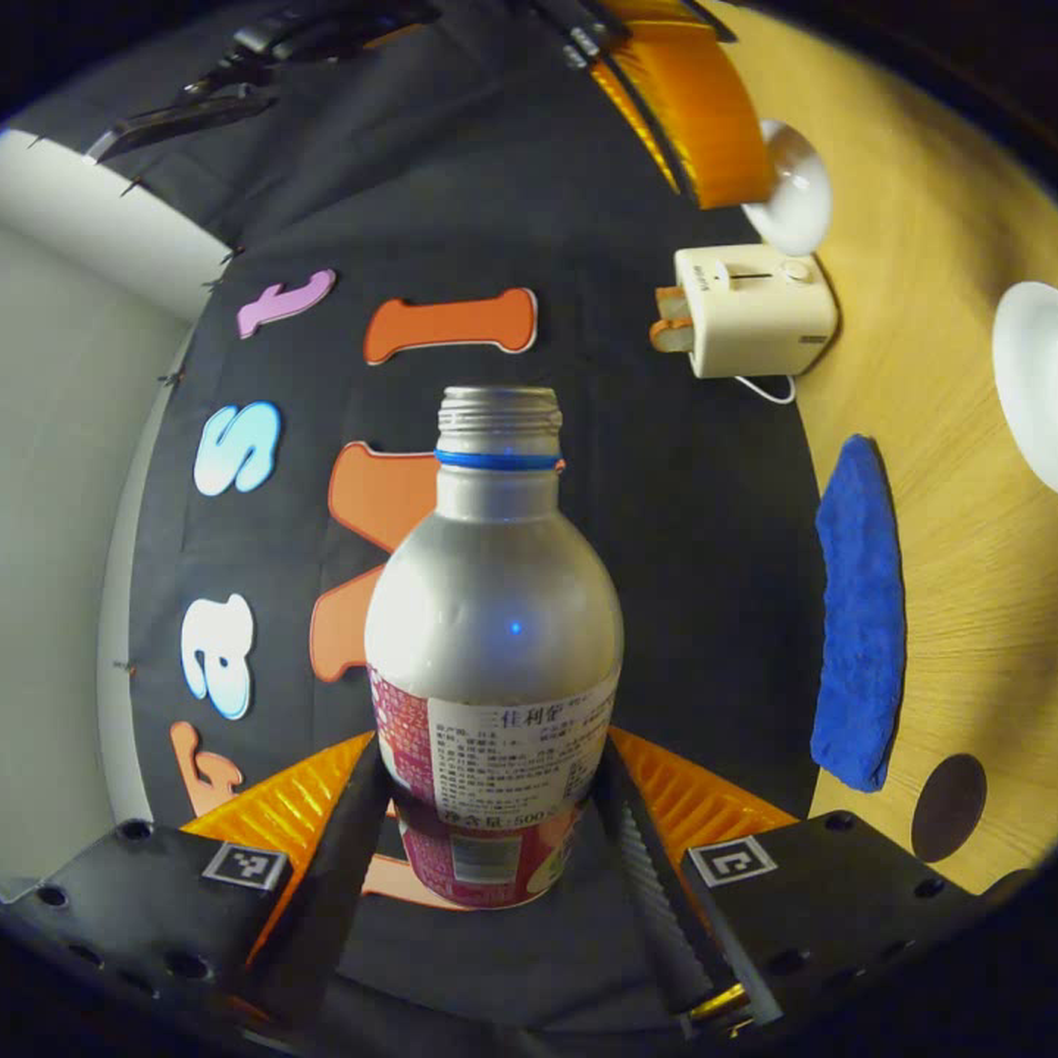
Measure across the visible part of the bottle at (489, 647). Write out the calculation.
True span ~ 5.6 cm
Edges: (366, 647), (622, 647)
Span in the image = 622 - 366 = 256 px
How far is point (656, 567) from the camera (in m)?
0.507
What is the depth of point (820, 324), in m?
0.315
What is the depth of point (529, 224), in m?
0.561
